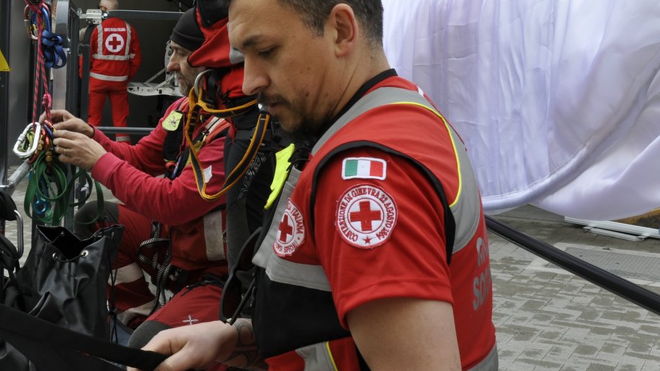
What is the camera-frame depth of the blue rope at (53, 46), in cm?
300.8
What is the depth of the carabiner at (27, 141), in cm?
282.7
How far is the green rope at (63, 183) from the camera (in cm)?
295.5
